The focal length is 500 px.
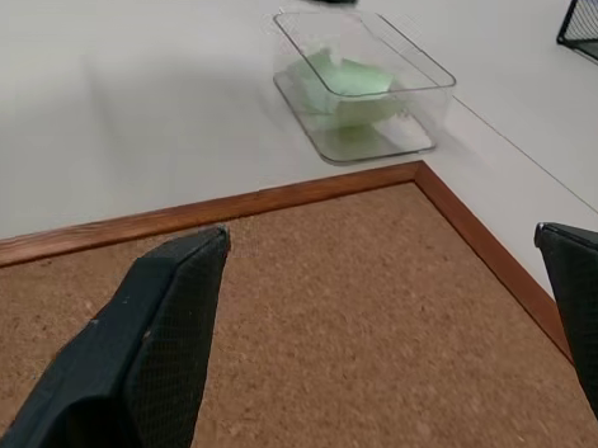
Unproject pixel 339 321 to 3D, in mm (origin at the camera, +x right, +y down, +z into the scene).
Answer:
(19, 45, 232)

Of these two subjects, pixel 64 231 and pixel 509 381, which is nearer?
pixel 509 381

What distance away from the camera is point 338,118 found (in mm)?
346

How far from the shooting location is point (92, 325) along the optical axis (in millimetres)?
68

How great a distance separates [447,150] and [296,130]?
114 millimetres

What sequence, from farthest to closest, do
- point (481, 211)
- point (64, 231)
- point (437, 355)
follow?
1. point (481, 211)
2. point (64, 231)
3. point (437, 355)

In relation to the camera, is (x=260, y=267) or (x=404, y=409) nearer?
(x=404, y=409)

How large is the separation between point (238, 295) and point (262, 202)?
6.6cm

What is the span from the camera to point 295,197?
293 millimetres

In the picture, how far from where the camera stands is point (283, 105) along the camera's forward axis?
15.47 inches

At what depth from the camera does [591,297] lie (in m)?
0.080

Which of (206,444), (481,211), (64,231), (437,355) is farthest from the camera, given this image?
(481,211)

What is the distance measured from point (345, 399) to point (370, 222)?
0.357 ft

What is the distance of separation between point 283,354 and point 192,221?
0.096m

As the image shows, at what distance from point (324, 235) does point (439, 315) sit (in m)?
0.074

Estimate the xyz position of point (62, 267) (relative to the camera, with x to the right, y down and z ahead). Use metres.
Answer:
(-0.113, 0.021, 0.249)

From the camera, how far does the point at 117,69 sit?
1.372 ft

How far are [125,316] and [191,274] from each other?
0.57 inches

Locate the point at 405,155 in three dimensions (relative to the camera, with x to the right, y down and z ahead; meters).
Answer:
(0.078, -0.050, 0.359)

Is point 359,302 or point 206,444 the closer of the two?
point 206,444

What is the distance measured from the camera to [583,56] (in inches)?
20.32

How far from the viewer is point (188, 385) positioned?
0.260 feet

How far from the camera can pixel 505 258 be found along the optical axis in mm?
267
